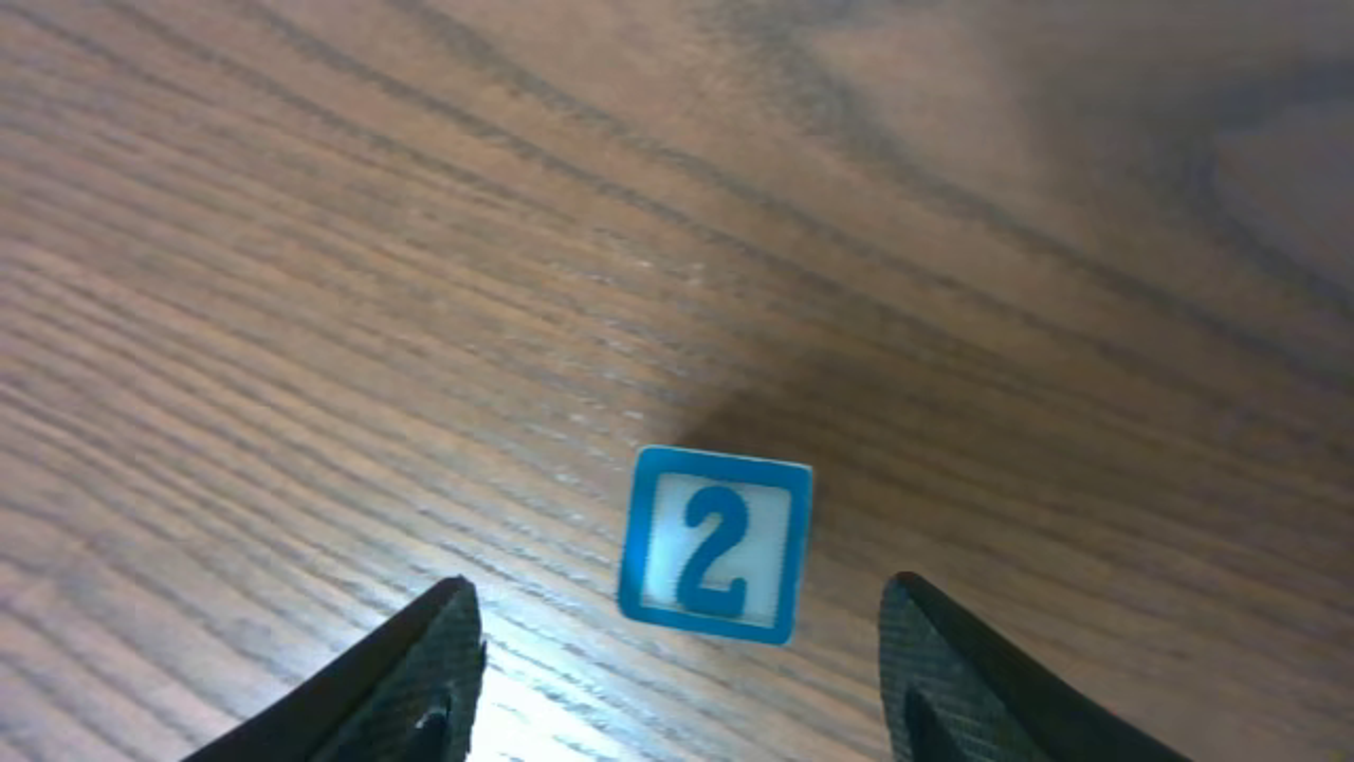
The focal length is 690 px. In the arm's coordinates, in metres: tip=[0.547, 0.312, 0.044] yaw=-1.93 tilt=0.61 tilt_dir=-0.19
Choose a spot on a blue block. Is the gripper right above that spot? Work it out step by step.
Blue block: at (716, 538)
Spot straight below the gripper: (681, 611)
Gap right in the image ≈ 0.005 m
Gap up in the image ≈ 0.012 m
Image right, in the arm's axes = (cos(yaw), sin(yaw)) = (cos(-1.93), sin(-1.93)) = (-0.352, -0.936)
Image up, in the arm's axes = (-sin(yaw), cos(yaw)) = (0.936, -0.352)
Move = gap right * image right + gap up * image up = 0.005 * (-0.352, -0.936) + 0.012 * (0.936, -0.352) = (0.009, -0.009) m
New position = tip + move = (0.547, 0.312) + (0.009, -0.009) = (0.556, 0.303) m
Distance to move = sqrt(0.009^2 + (-0.009)^2) = 0.013 m
Lined up (within 0.02 m)? 0.013 < 0.02, so yes
